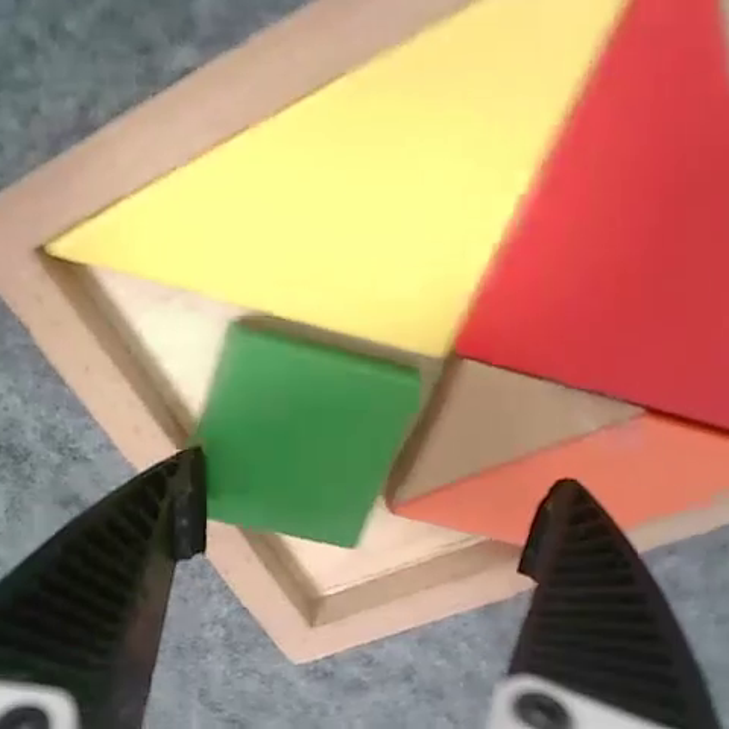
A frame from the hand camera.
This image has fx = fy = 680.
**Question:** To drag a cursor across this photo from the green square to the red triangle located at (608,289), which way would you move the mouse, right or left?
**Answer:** right

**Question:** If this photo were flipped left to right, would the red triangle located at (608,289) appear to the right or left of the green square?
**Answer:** left

